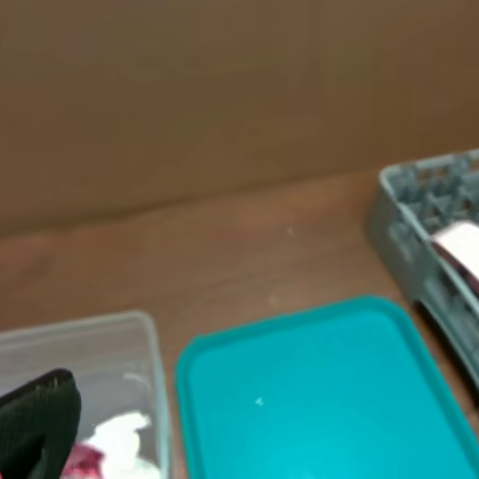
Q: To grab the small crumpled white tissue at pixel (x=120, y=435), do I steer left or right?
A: Left.
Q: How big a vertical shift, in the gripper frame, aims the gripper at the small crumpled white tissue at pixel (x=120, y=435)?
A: Down 0.284 m.
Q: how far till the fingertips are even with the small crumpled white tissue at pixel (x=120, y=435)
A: 0.222 m.
